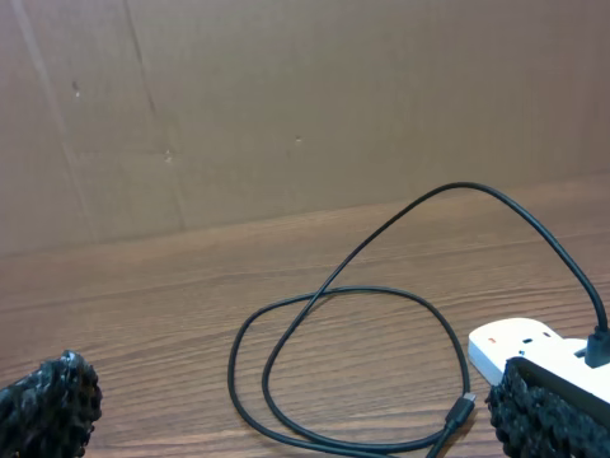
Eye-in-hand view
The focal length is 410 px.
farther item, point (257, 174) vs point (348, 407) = point (257, 174)
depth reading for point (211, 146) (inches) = 23.4
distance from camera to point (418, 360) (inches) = 13.4
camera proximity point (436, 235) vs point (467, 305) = point (467, 305)
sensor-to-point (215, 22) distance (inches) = 20.8
